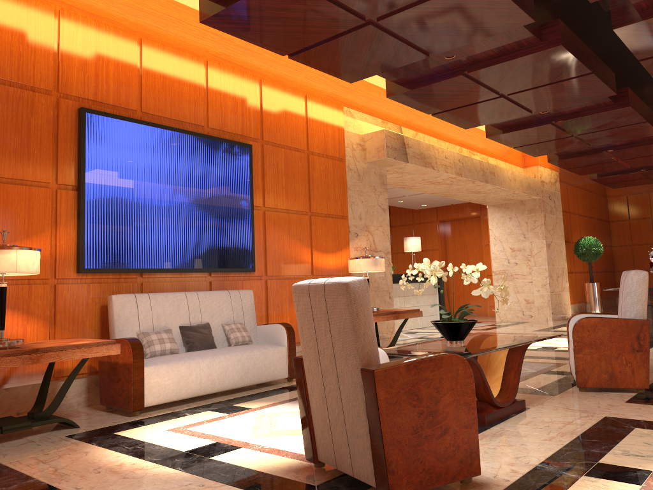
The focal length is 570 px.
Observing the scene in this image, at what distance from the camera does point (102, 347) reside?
13.2 feet

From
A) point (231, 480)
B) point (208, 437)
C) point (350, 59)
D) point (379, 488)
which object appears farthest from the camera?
point (350, 59)

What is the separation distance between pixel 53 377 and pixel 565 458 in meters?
3.85

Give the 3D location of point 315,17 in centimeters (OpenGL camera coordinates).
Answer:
(-10, 180, -496)

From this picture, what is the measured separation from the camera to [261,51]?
6855 mm

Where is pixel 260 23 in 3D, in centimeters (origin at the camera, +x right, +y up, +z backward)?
(-59, 177, -503)

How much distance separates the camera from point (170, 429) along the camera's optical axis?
3.89m

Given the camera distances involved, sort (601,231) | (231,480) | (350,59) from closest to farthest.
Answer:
(231,480) → (350,59) → (601,231)

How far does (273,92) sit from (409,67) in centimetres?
167

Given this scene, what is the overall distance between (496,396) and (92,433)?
2.81 m

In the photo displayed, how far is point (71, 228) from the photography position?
483 centimetres

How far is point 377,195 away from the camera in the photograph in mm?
8441

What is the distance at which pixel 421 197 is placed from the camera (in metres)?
13.2

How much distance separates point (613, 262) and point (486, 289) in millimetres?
16134

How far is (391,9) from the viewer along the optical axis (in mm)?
4883

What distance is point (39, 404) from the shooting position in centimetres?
407

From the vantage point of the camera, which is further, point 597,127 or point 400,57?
point 597,127

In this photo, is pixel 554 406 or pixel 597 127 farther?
pixel 597 127

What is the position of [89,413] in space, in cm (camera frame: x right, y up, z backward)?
(-189, -153, -452)

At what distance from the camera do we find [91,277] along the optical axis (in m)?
4.91

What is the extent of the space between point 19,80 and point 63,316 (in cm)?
197

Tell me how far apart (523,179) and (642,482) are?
33.2 feet

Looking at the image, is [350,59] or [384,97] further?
[384,97]
